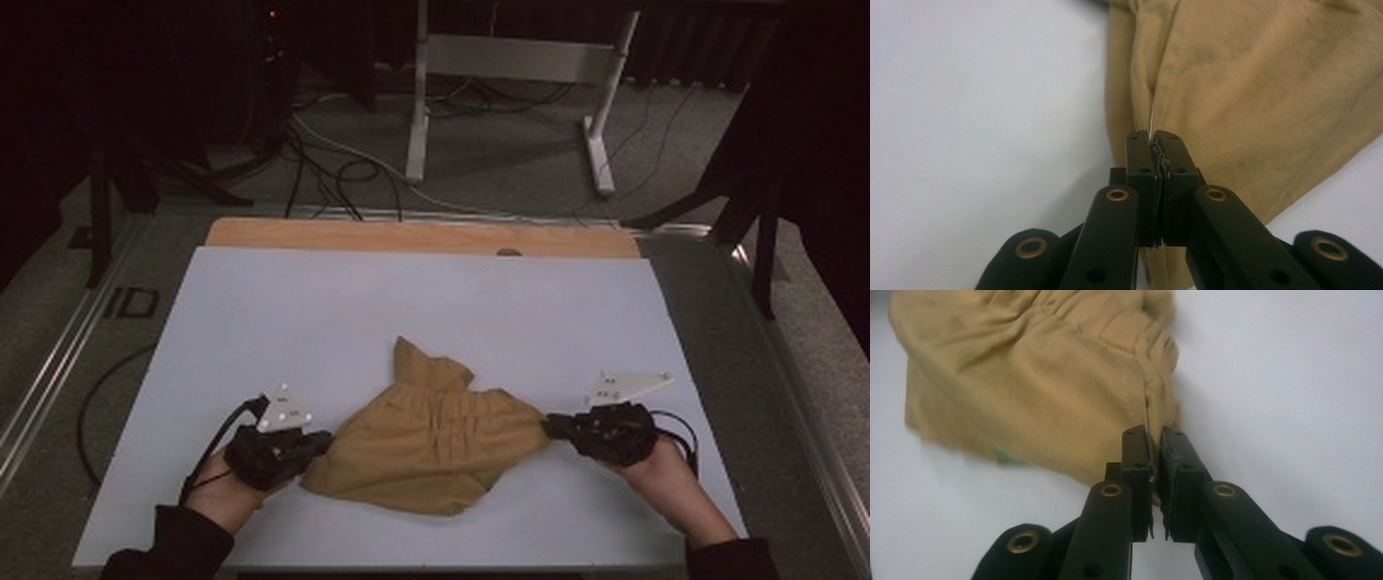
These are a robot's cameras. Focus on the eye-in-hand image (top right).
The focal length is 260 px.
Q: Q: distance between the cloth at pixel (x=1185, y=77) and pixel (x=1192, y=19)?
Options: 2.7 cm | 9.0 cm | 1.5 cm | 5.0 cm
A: 5.0 cm
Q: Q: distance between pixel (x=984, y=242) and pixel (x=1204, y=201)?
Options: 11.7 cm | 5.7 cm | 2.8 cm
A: 11.7 cm
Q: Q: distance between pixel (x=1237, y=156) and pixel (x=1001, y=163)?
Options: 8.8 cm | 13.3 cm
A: 13.3 cm
